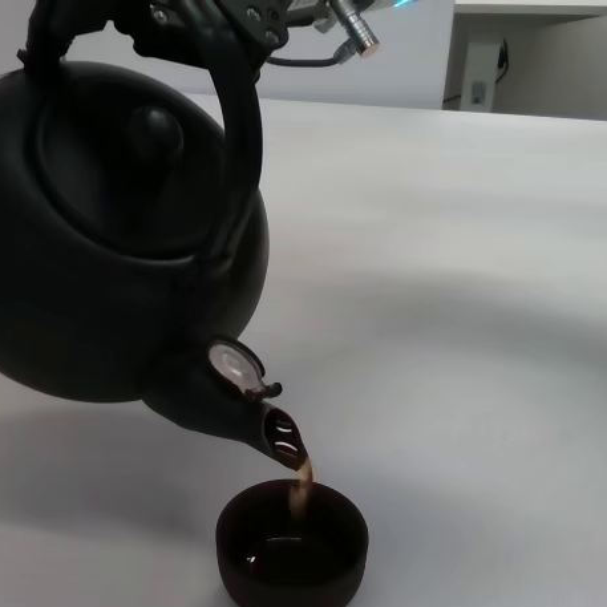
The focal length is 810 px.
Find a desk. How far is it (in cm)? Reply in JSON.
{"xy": [482, 226], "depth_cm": 56.2}
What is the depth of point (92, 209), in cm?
25.6
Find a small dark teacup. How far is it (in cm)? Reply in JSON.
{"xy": [291, 551], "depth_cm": 29.6}
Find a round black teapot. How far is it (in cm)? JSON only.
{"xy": [89, 239], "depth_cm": 25.3}
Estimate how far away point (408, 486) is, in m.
0.337
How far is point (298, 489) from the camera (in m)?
0.289
